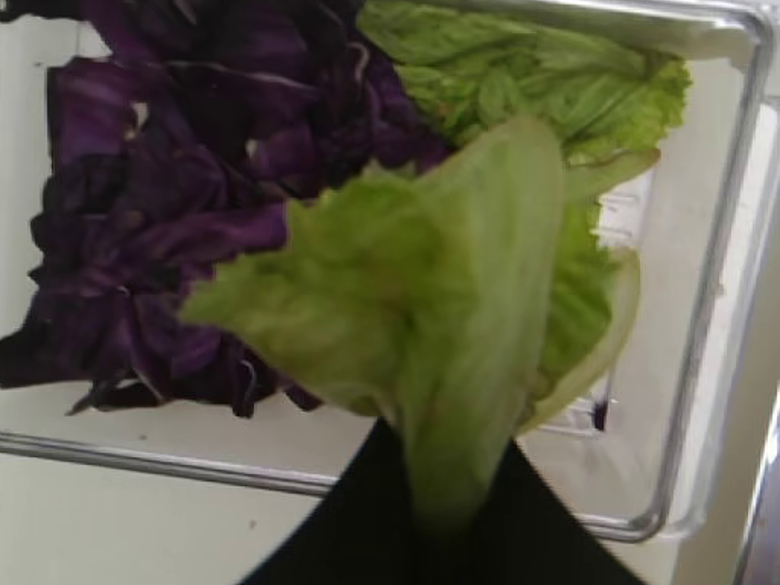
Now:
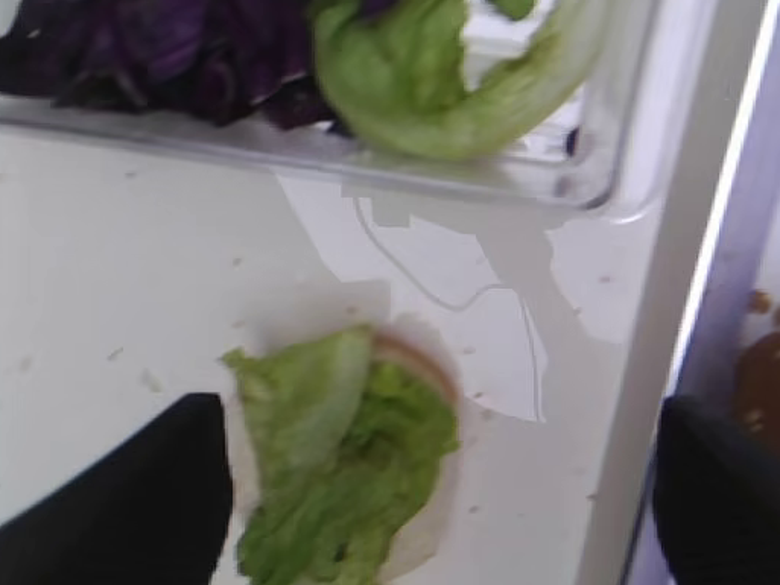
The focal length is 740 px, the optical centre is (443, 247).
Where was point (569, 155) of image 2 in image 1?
[598, 431]
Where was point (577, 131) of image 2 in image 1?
[605, 408]
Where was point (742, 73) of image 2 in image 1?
[772, 344]
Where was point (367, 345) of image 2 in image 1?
out of view
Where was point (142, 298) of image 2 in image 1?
[149, 568]
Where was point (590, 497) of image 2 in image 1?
out of view
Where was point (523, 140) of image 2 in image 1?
[552, 411]
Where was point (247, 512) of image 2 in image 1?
out of view
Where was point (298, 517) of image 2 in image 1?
out of view
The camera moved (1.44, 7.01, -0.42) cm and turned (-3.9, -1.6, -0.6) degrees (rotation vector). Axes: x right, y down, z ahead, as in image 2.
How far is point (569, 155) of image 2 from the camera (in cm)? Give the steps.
In image 1: (598, 431)
Lens distortion: small
With the camera's turn undone = (598, 431) rotated by (3.9, 1.6, 0.6) degrees = (616, 381)
Parallax in y = 381 - 155 = 226 px
Pixels from centre = 381 - 247 = 134 px
Depth = (focal length * move down - pixels from centre * move ahead) / parallax = (740 * 7.01 - 134 * (-0.42)) / 226 = (5187.4 - (-56.28)) / 226 = 5243.68 / 226 = 23.2 cm
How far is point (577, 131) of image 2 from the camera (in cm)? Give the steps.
In image 1: (605, 408)
Lens distortion: small
With the camera's turn undone = (605, 408) rotated by (3.9, 1.6, 0.6) degrees = (623, 359)
Parallax in y = 359 - 131 = 228 px
Pixels from centre = 359 - 247 = 112 px
Depth = (focal length * move down - pixels from centre * move ahead) / parallax = (740 * 7.01 - 112 * (-0.42)) / 228 = (5187.4 - (-47.04)) / 228 = 5234.44 / 228 = 23.0 cm
